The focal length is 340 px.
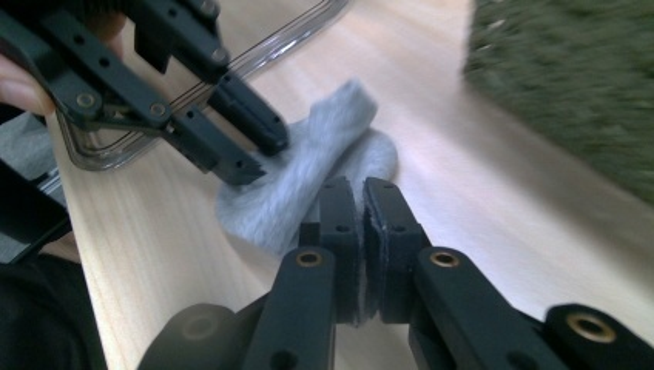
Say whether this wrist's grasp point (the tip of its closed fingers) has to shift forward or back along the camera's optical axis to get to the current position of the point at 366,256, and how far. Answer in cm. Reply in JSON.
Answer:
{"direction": "back", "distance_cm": 2.6}

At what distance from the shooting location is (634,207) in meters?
0.118

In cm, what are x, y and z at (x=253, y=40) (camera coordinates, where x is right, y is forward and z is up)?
(-4.6, 21.2, 9.1)

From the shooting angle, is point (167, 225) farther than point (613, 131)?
Yes

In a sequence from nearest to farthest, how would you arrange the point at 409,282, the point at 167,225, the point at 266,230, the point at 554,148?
the point at 409,282 < the point at 266,230 < the point at 554,148 < the point at 167,225

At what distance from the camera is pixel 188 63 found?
0.149 meters

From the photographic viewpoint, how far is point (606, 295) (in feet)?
0.357

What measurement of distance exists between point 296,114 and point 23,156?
1577mm

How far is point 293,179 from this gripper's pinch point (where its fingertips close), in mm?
22

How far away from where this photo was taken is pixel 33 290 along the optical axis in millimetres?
238

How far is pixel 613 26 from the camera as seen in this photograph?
0.093 metres

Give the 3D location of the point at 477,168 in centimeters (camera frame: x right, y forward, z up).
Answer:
(6.3, 13.9, 0.7)

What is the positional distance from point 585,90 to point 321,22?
145mm

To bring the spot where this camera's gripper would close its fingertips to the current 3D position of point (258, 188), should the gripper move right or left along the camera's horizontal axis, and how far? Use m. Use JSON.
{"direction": "left", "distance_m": 0.036}

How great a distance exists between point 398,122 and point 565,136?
0.066 metres

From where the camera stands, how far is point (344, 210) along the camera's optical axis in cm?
8.2

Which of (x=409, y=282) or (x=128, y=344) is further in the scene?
(x=128, y=344)

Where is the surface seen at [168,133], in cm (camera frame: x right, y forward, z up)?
(-6.2, 13.1, 2.0)

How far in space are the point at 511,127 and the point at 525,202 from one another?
0.117ft

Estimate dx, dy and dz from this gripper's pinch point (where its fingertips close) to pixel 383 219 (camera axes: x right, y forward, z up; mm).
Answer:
(4, -34, 0)

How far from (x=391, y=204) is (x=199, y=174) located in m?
0.121

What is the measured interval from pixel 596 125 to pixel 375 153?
0.077m

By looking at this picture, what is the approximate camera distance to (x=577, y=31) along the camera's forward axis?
0.102 metres

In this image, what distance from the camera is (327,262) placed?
6.6 cm

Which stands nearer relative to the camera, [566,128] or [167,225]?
[566,128]

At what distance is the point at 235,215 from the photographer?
0.437 ft

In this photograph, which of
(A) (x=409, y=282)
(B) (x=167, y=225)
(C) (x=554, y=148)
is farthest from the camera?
(B) (x=167, y=225)
